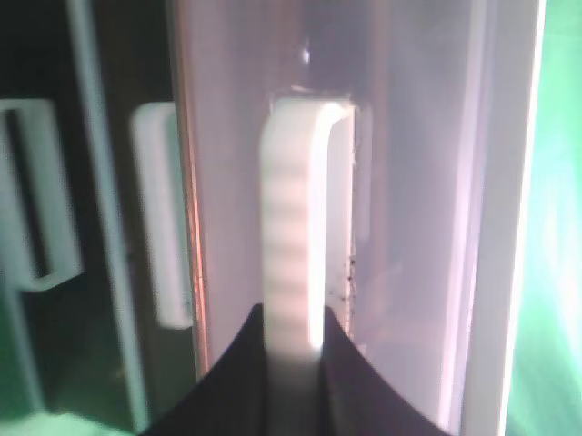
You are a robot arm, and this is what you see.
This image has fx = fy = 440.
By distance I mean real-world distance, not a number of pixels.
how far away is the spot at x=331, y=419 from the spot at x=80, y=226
0.220 meters
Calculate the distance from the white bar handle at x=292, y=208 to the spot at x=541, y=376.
0.396 meters
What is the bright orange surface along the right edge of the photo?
The surface along the right edge is green, not orange, and it looks like a plain backdrop.
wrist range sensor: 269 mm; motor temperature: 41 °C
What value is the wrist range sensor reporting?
The wrist range sensor is reporting 269 mm.
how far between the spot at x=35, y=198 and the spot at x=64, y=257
0.037 meters
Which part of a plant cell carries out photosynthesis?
The chloroplast
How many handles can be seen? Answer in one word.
Three
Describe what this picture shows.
It is a close-up view of pale drawer-like panels fitted with bar handles, with a dark gripper at the bottom edge.
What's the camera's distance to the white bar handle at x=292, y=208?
0.085 meters
